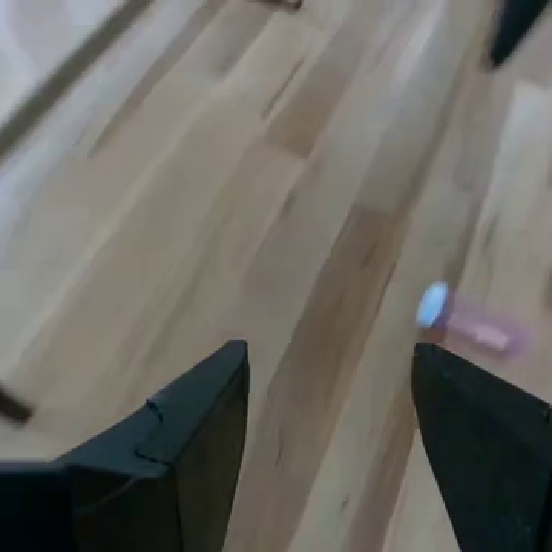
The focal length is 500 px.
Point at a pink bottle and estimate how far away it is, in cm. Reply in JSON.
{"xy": [450, 316], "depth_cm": 31.9}
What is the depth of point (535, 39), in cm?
46.9
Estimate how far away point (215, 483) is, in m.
0.075
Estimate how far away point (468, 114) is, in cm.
41.0
